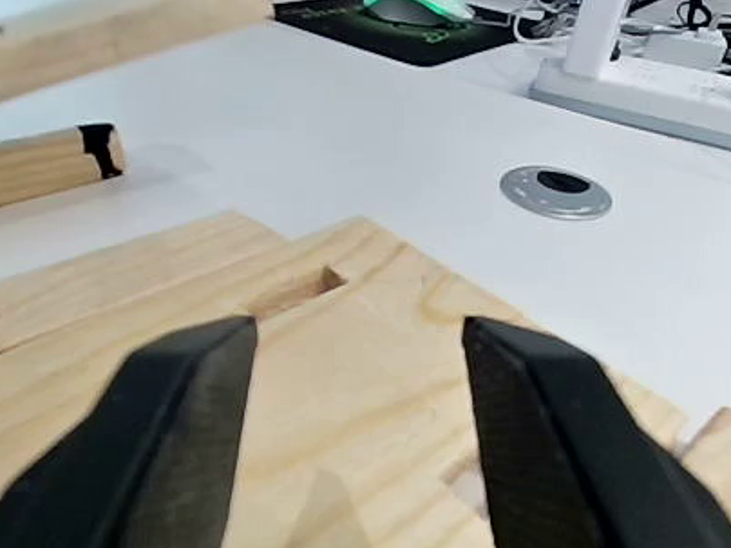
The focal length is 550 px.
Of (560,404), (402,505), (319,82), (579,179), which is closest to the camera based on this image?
(560,404)

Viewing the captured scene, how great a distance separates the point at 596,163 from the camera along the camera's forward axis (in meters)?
0.351

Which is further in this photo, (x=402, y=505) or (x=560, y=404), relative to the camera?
(x=402, y=505)

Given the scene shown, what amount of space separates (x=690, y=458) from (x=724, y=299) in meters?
0.128

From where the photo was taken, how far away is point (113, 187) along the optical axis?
27.2 cm

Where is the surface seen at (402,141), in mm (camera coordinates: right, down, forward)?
(23, -83, 355)

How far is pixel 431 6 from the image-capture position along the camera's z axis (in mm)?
611

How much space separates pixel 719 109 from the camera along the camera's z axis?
39.4 centimetres

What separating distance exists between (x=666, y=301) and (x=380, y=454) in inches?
6.58

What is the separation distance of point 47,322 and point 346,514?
105mm

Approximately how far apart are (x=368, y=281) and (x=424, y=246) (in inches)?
2.89

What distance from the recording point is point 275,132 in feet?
1.144

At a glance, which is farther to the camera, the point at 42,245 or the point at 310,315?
the point at 42,245

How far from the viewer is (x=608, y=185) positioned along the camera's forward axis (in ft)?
1.077

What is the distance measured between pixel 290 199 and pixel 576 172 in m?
0.174

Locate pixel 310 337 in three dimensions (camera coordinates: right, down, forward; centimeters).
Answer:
(-1.7, 1.9, 16.3)

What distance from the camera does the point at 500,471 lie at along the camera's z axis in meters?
0.083

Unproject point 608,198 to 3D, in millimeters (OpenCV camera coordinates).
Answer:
(132, -41, 310)

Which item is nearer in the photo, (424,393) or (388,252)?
(424,393)

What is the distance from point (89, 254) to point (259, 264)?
60mm

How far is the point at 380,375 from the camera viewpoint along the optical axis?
15.3cm

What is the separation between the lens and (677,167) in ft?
1.179

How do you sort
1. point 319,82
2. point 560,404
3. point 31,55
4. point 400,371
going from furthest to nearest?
1. point 319,82
2. point 31,55
3. point 400,371
4. point 560,404
